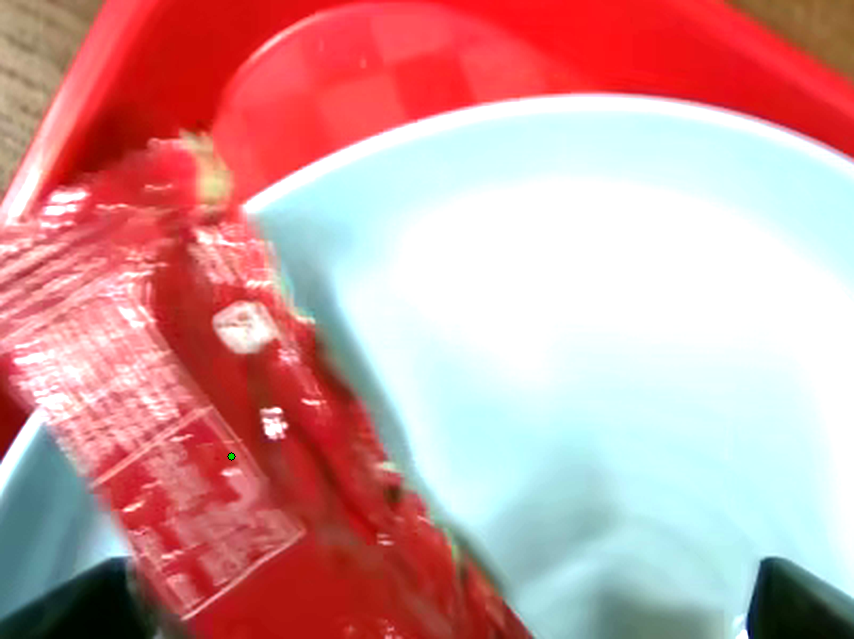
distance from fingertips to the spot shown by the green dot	4 cm
